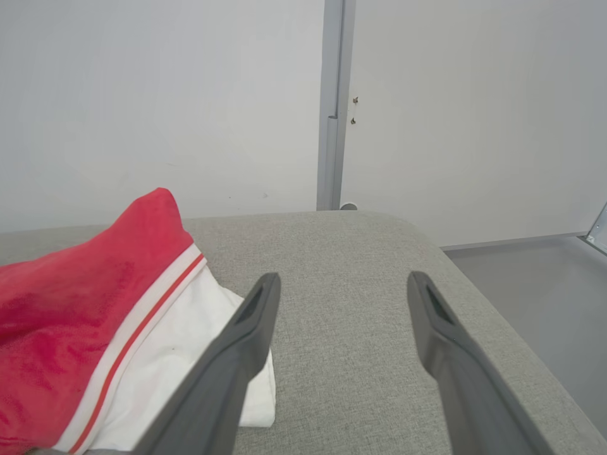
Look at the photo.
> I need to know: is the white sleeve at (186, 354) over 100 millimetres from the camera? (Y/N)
Y.
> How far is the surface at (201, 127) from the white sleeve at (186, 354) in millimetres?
367
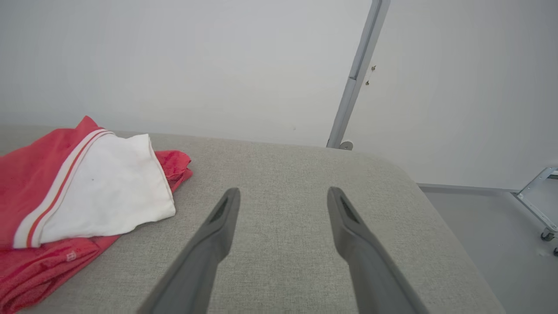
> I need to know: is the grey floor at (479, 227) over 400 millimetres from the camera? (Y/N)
Y.
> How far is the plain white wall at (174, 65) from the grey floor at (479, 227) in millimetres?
1085
